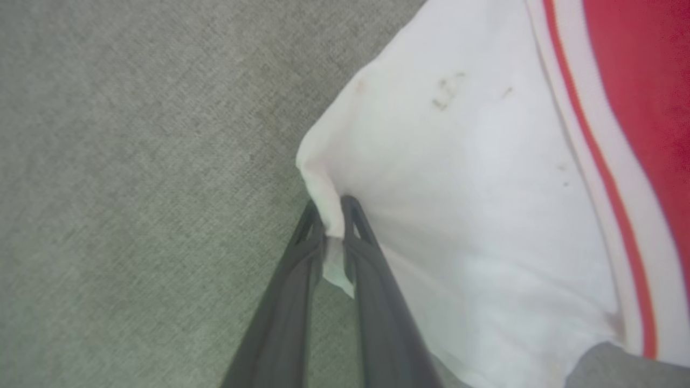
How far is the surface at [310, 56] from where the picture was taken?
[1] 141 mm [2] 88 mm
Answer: 2
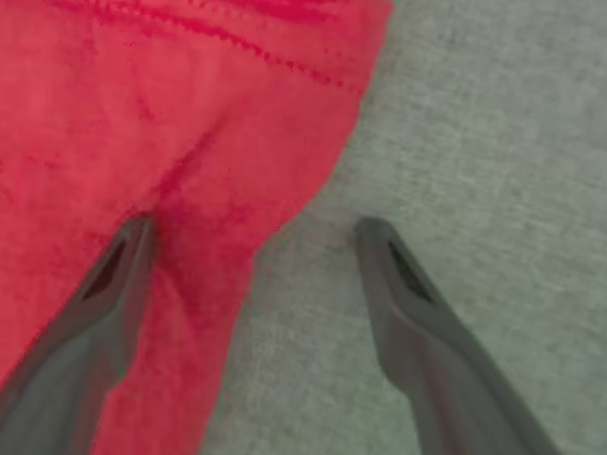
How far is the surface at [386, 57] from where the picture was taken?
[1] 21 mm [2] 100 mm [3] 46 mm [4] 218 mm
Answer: 2
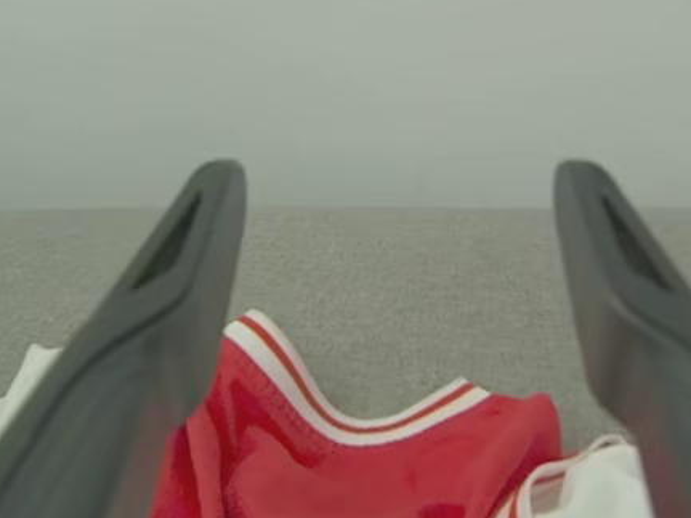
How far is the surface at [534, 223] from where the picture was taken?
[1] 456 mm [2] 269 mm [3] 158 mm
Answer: 1
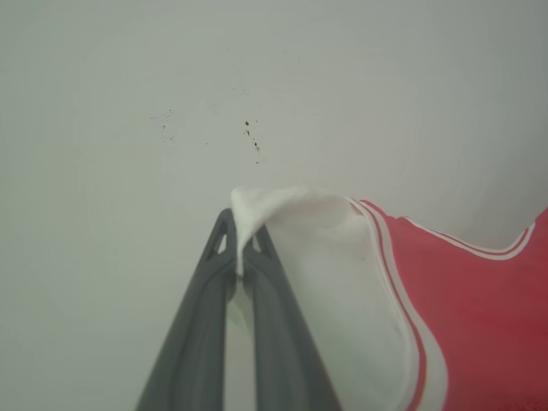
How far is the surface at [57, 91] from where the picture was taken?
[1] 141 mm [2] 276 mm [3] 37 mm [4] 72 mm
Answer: 2
